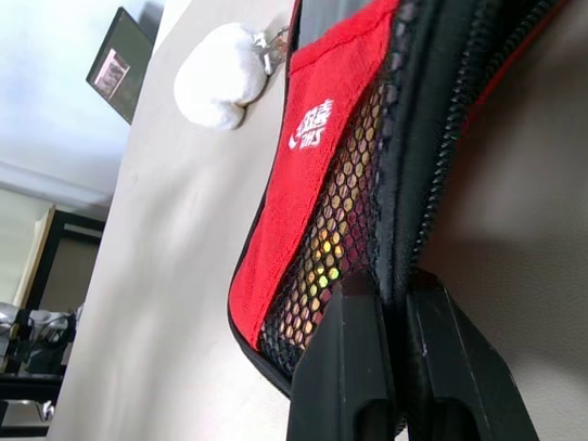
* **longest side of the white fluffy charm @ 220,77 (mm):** 71
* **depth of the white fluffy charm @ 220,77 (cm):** 26.7
